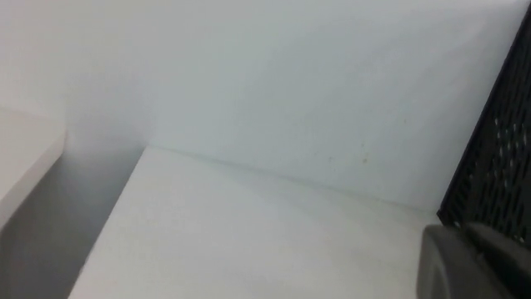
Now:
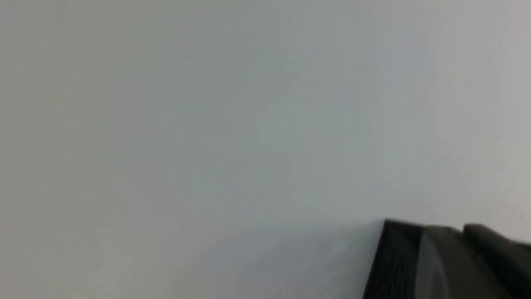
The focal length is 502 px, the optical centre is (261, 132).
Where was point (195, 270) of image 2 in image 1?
[325, 50]
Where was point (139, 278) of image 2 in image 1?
[268, 54]
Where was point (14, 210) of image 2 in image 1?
out of view
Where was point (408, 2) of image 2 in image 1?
out of view
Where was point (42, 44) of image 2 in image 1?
out of view
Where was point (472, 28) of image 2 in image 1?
out of view
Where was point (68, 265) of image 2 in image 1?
[201, 32]
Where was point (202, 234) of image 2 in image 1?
[335, 10]
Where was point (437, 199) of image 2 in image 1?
out of view
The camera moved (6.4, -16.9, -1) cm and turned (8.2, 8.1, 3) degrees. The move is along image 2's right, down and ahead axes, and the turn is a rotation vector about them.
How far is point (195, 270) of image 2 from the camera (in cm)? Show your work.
Same point in image 1: (325, 50)
Lens distortion: small
With the camera's turn undone = (325, 50) rotated by (-8.2, -8.1, -3) degrees = (251, 122)
Disparity in y = 122 - 270 = -148 px
Pixels from centre = 122 - 132 = -10 px
Depth = (focal length * move down - pixels from centre * move ahead) / disparity = (502 * (-16.9) - (-10) * (-1)) / (-148) = (-8483.8 - 10) / (-148) = -8493.8 / (-148) = 57.4 cm
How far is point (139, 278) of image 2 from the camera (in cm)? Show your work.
Same point in image 1: (268, 54)
Lens distortion: small
With the camera's turn undone = (268, 54) rotated by (-8.2, -8.1, -3) degrees = (195, 128)
Disparity in y = 128 - 278 = -150 px
Pixels from centre = 128 - 132 = -4 px
Depth = (focal length * move down - pixels from centre * move ahead) / disparity = (502 * (-16.9) - (-4) * (-1)) / (-150) = (-8483.8 - 4) / (-150) = -8487.8 / (-150) = 56.6 cm
